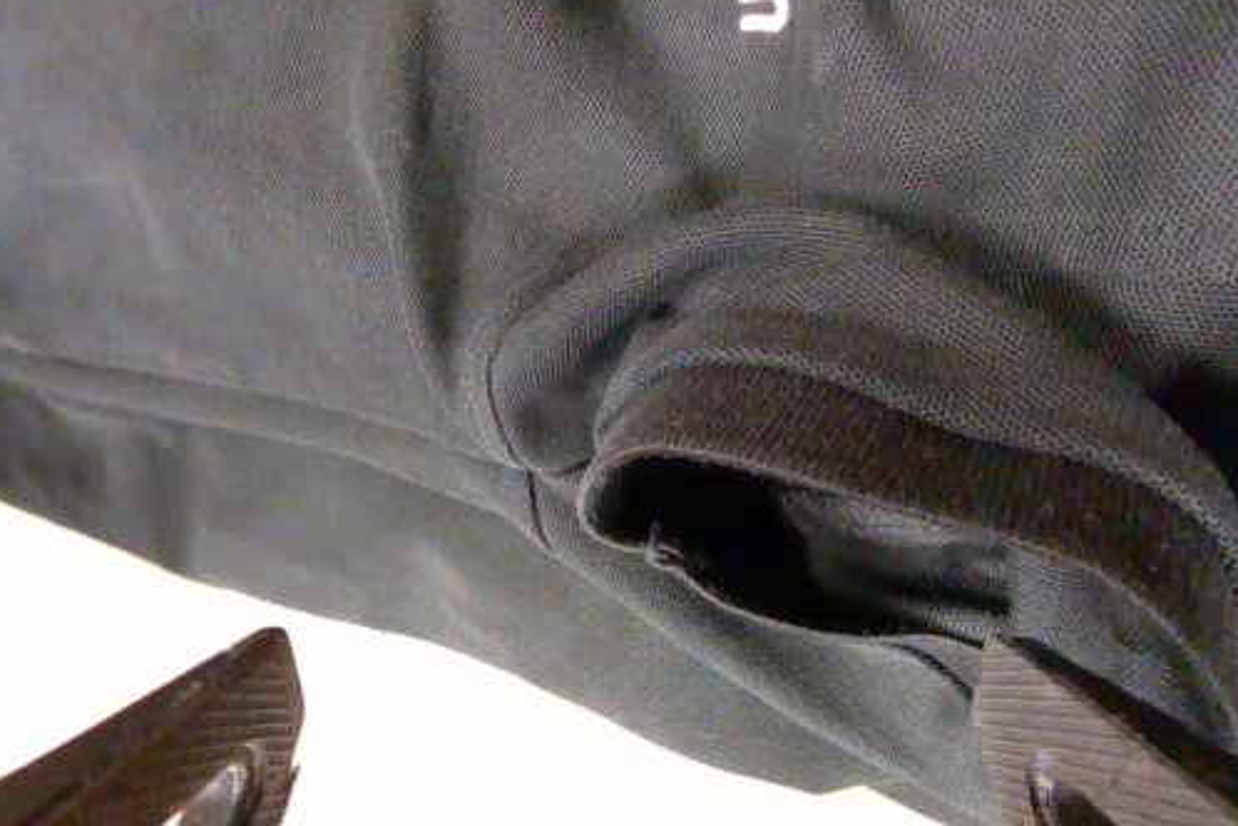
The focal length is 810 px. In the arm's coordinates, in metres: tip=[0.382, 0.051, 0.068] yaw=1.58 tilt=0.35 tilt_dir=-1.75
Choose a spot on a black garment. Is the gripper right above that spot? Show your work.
Black garment: at (694, 361)
Spot straight below the gripper: (782, 428)
Gap right in the image ≈ -0.010 m
Gap up in the image ≈ 0.023 m
Image right, in the arm's axes = (cos(yaw), sin(yaw)) = (cos(1.58), sin(1.58)) = (-0.009, 1.000)
Image up, in the arm's axes = (-sin(yaw), cos(yaw)) = (-1.000, -0.009)
Move = gap right * image right + gap up * image up = -0.010 * (-0.009, 1.000) + 0.023 * (-1.000, -0.009) = (-0.023, -0.010) m
Goal = tip + move = (0.382, 0.051) + (-0.023, -0.010) = (0.359, 0.041) m
Length of the move = sqrt((-0.023)^2 + (-0.010)^2) = 0.025 m
Lined up (within 0.02 m)? 0.025 >= 0.02, so no
